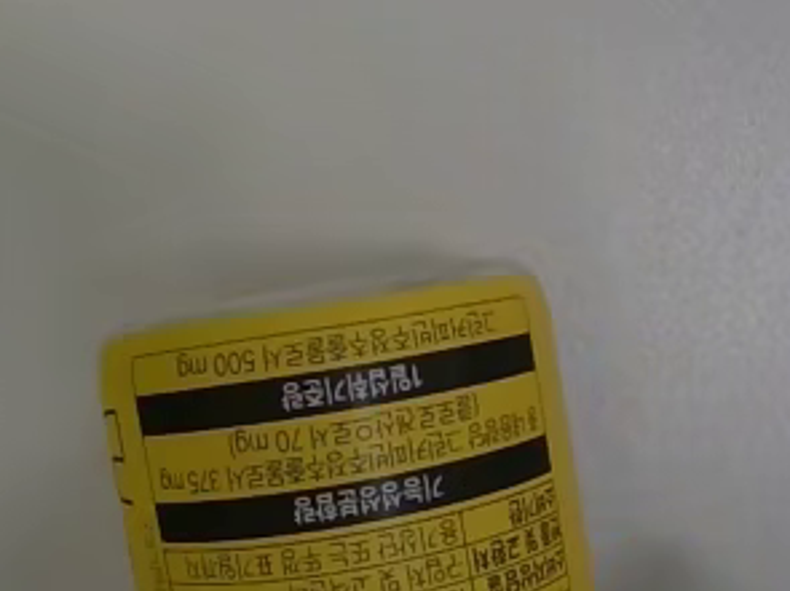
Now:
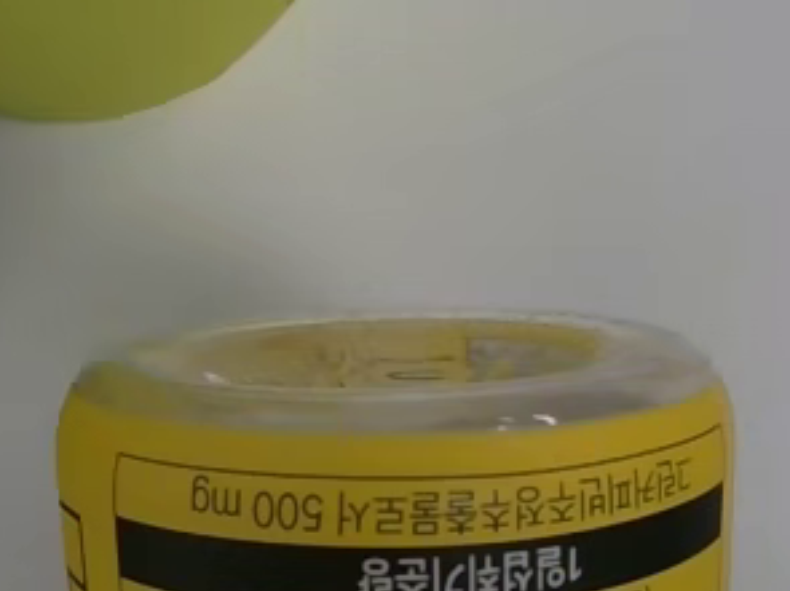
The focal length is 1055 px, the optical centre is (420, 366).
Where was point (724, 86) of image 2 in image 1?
out of view
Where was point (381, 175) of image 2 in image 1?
out of view
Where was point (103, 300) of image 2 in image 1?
out of view
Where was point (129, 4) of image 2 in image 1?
out of view
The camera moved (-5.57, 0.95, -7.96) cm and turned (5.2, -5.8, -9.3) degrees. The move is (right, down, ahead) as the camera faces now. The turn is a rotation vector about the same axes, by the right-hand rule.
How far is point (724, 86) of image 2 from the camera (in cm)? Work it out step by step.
Same point in image 1: out of view, so can't triangulate
Estimated depth: about 26.2 cm
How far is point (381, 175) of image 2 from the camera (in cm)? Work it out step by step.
Same point in image 1: out of view, so can't triangulate
Estimated depth: about 28.0 cm
